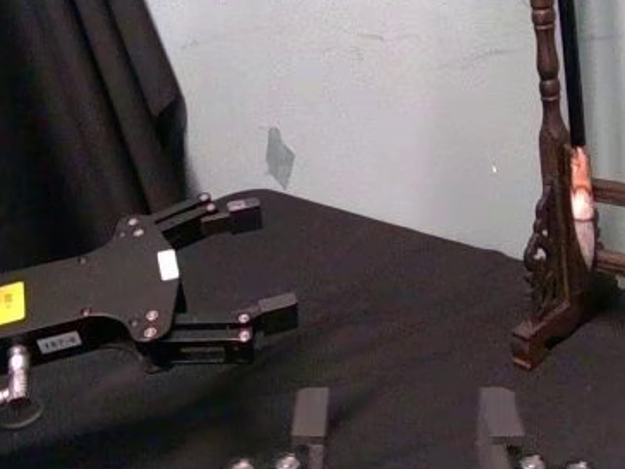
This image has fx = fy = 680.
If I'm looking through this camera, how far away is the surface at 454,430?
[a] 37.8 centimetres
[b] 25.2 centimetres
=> [a]
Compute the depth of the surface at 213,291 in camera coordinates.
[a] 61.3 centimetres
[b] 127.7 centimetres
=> [a]
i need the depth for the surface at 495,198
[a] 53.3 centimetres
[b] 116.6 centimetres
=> [a]
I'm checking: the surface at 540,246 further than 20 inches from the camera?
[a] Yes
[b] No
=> [b]
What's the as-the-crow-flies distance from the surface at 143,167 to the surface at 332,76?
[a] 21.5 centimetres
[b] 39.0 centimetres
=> [b]
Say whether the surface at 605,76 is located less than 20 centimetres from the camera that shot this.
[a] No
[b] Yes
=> [a]
